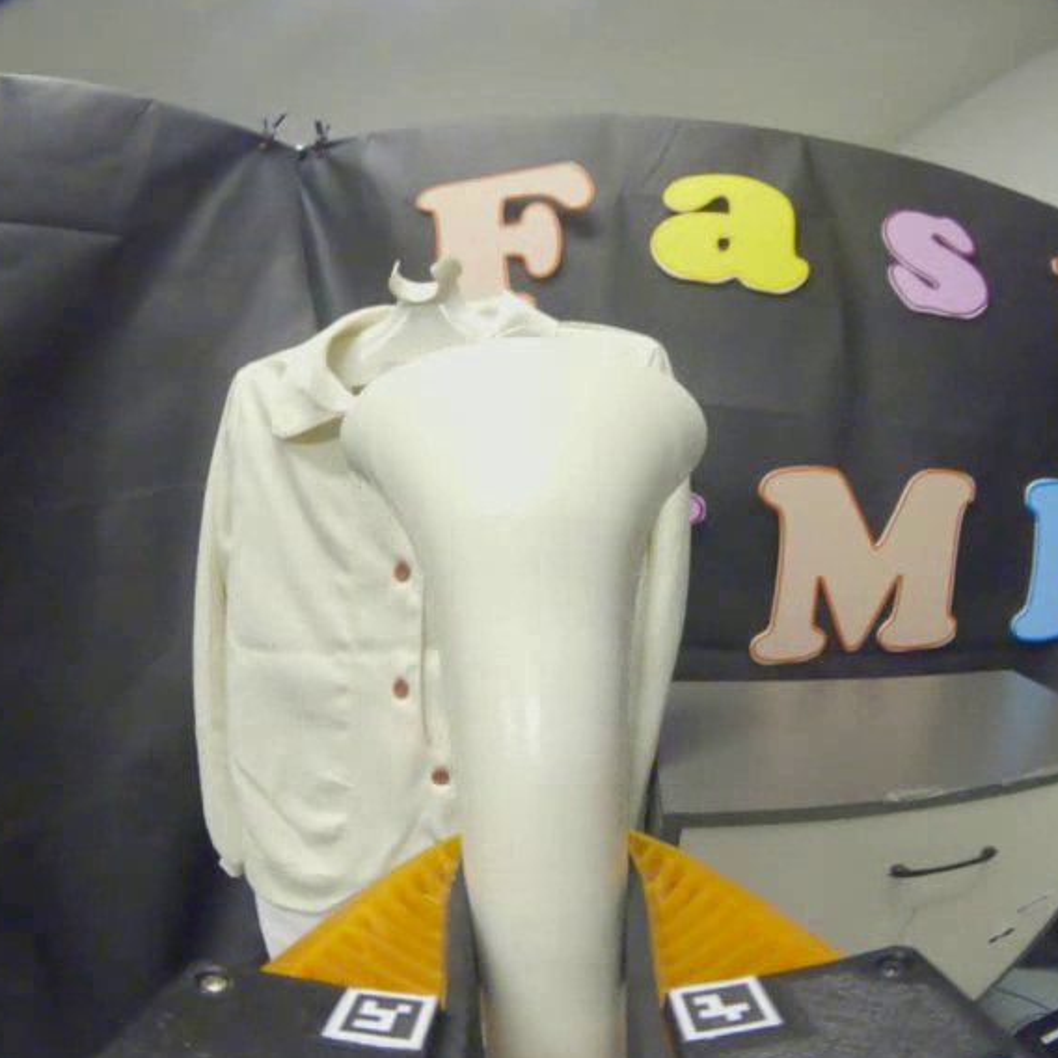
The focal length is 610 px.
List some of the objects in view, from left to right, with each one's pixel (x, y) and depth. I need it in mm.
cream button jacket: [323, 734], 470 mm
white clothes hanger: [423, 319], 466 mm
colorful decorative letter: [470, 226], 749 mm
colorful decorative letter: [727, 228], 717 mm
colorful decorative letter: [827, 548], 781 mm
colorful decorative letter: [932, 271], 691 mm

